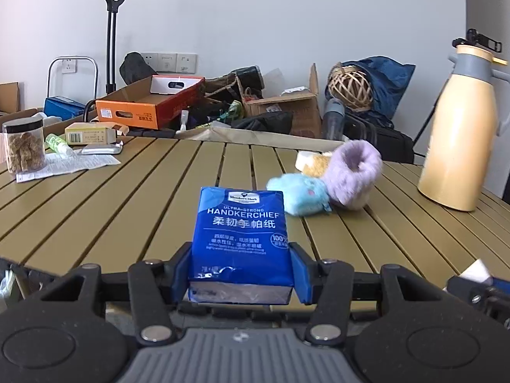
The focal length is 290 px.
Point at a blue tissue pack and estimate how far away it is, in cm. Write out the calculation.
Pixel: (240, 250)
Edge pixels: (192, 243), (288, 247)
Apparent size = √((288 - 192)² + (247 - 243)²) = 96 px
True size ≈ 4.8 cm
Distance = focal length × true size / apparent size = 290 × 4.8 / 96 = 14.5 cm
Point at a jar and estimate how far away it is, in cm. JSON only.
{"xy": [25, 155], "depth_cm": 41.5}
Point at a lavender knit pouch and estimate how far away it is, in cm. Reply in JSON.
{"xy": [354, 168], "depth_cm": 38.5}
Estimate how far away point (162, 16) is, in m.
1.107
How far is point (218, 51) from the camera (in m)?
1.172
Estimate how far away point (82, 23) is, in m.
1.086
